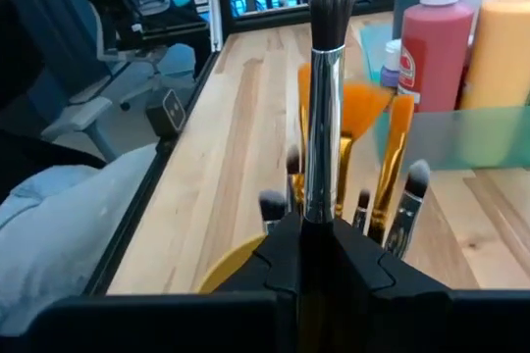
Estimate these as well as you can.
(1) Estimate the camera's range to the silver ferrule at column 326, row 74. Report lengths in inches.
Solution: 3.0 inches
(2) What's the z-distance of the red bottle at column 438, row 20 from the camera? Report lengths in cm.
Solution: 22.4 centimeters
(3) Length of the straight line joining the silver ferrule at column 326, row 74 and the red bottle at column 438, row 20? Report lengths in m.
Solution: 0.196 meters
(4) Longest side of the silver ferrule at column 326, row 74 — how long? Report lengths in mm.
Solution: 45 millimeters
